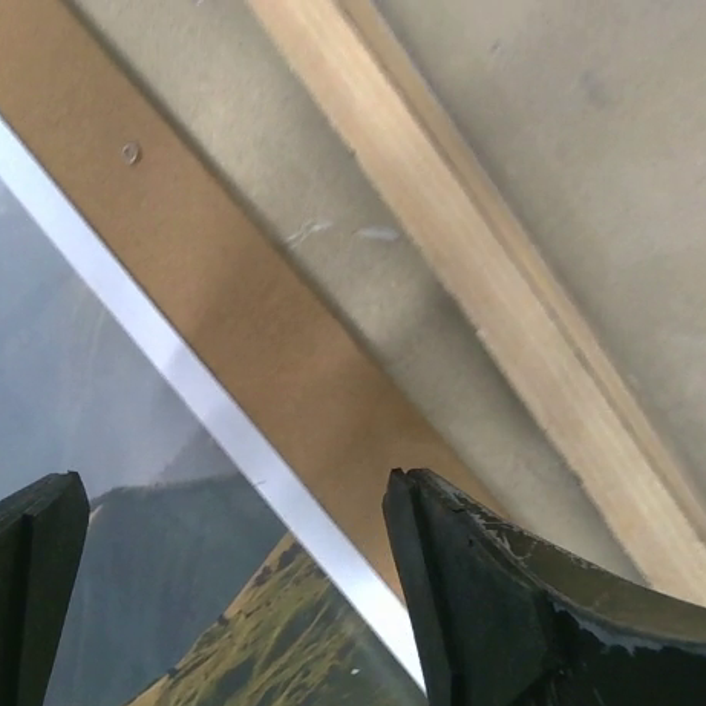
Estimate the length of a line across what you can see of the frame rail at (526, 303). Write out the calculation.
True size ≈ 2.1 cm
Edge pixels: (478, 336), (558, 282)
Size in pixels = √((558 - 478)² + (336 - 282)²) = 97 px
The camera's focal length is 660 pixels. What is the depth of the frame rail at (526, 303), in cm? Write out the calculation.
Depth = focal length × true size / size in pixels = 660 × 2.1 / 97 = 14.3 cm
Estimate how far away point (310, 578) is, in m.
0.19
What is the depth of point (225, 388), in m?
0.18
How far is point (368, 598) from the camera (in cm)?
18.6
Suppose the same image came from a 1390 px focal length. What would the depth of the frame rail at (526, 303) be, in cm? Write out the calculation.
Depth = focal length × true size / size in pixels = 1390 × 2.1 / 97 = 30.1 cm
